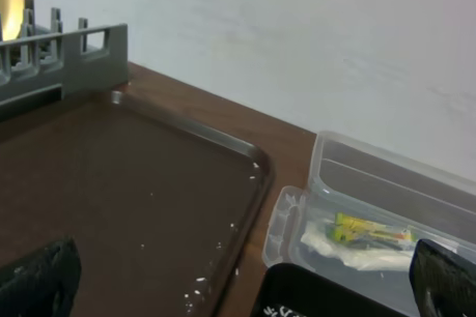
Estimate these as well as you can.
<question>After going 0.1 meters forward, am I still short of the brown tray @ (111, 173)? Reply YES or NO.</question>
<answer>YES</answer>
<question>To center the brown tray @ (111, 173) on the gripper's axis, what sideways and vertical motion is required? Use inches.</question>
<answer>It's 5.7 inches to the left and 4.4 inches down.</answer>
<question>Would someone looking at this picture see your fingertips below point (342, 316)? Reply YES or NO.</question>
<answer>NO.</answer>
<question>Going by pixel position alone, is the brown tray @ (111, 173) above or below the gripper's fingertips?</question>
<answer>The brown tray @ (111, 173) appears above the gripper's fingertips in the picture.</answer>
